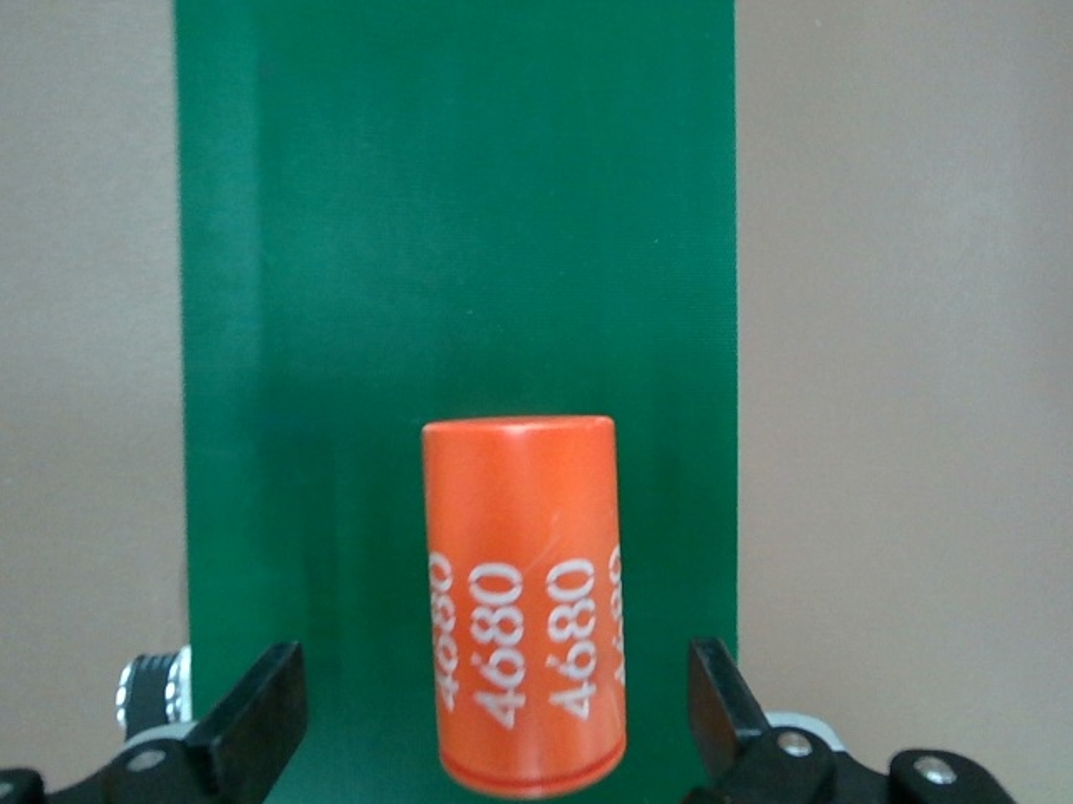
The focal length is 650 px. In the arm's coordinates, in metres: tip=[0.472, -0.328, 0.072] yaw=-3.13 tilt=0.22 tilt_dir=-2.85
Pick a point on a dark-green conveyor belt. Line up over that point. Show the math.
Dark-green conveyor belt: at (453, 252)
Where the gripper would land: (500, 654)
Error right in the picture ≈ -0.009 m
Error up in the picture ≈ 0.104 m
Picture right, in the arm's axes = (cos(yaw), sin(yaw)) = (cos(-3.13), sin(-3.13)) = (-1.000, -0.012)
Picture up, in the arm's axes = (-sin(yaw), cos(yaw)) = (0.012, -1.000)
Move = error right × picture right + error up × picture up = -0.009 × (-1.000, -0.012) + 0.104 × (0.012, -1.000) = (0.010, -0.104) m
Target = tip + move = (0.472, -0.328) + (0.010, -0.104) = (0.482, -0.432) m
Distance to move = √(0.010² + (-0.104)²) = 0.104 m
Lined up before moving (within 0.02 m)? 0.104 ≥ 0.02, so no
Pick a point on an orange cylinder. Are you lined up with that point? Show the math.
Orange cylinder: at (523, 603)
Where the gripper would land: (500, 654)
Error right in the picture ≈ -0.002 m
Error up in the picture ≈ 0.028 m
Picture right, in the arm's axes = (cos(yaw), sin(yaw)) = (cos(-3.13), sin(-3.13)) = (-1.000, -0.012)
Picture up, in the arm's axes = (-sin(yaw), cos(yaw)) = (0.012, -1.000)
Move = error right × picture right + error up × picture up = -0.002 × (-1.000, -0.012) + 0.028 × (0.012, -1.000) = (0.002, -0.028) m
Target = tip + move = (0.472, -0.328) + (0.002, -0.028) = (0.474, -0.356) m
Distance to move = √(0.002² + (-0.028)²) = 0.028 m
Lined up (within 0.02 m)? 0.028 ≥ 0.02, so no
